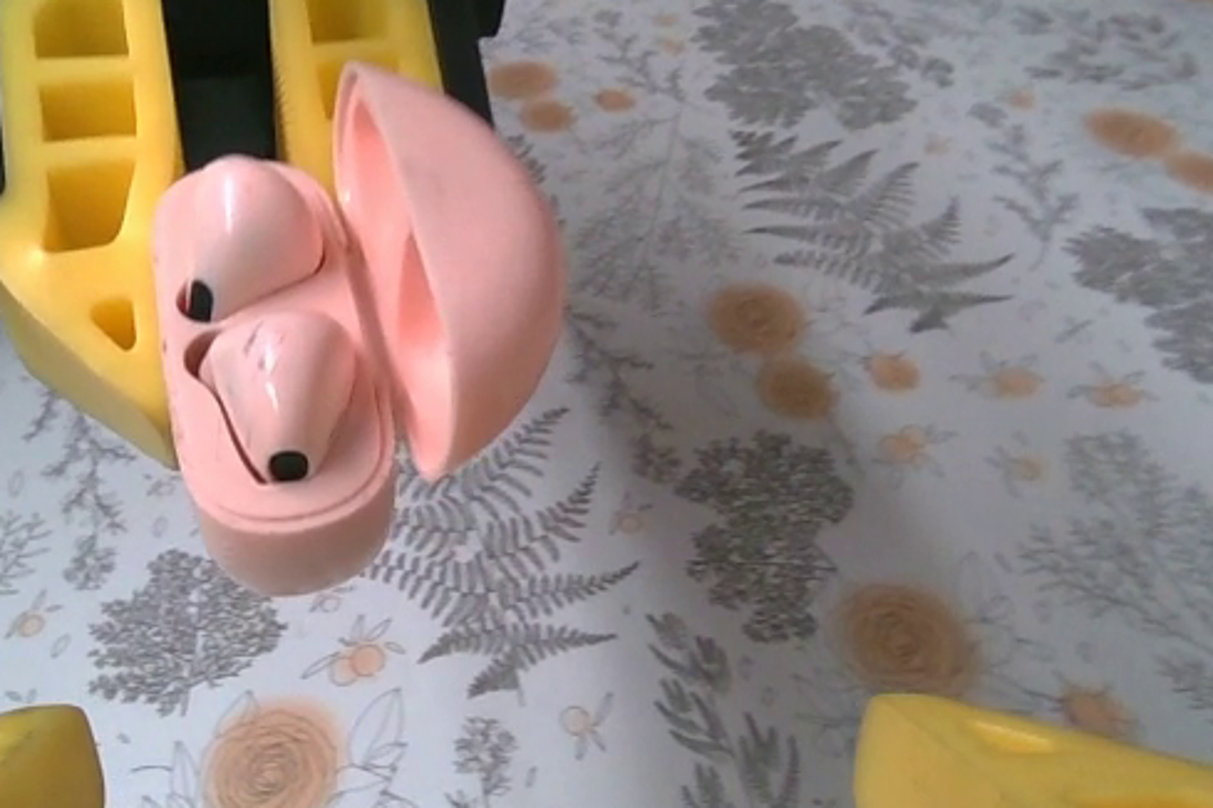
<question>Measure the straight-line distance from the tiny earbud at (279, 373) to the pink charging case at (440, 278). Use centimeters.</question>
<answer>1.7 cm</answer>
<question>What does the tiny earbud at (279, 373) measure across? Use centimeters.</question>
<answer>1.3 cm</answer>
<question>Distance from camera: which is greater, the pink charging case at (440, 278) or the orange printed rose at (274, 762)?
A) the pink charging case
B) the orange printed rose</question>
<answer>B</answer>
